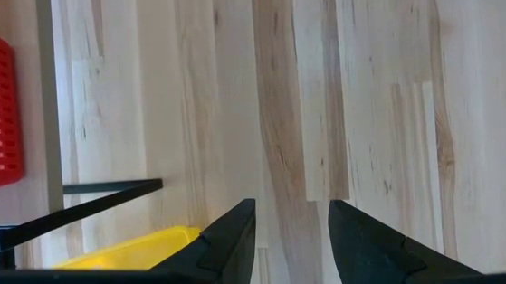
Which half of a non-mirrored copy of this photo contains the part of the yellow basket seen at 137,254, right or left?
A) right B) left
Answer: B)
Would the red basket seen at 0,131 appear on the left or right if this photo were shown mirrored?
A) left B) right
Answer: B)
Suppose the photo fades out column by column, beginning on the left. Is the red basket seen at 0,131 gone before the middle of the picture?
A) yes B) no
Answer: A)
